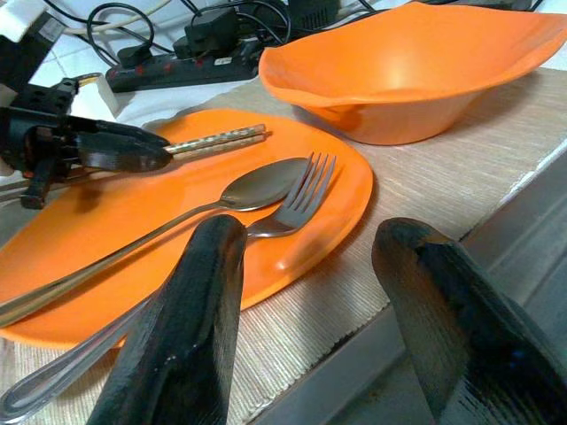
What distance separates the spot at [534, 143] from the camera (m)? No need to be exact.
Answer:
About 0.21 meters
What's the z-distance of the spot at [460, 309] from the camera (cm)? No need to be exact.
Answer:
About 6 centimeters
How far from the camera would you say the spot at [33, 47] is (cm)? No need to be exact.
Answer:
About 20 centimeters
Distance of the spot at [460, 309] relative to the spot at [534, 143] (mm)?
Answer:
About 197 millimeters
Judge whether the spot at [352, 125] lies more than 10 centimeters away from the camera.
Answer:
Yes
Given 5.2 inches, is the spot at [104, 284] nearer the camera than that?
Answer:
No
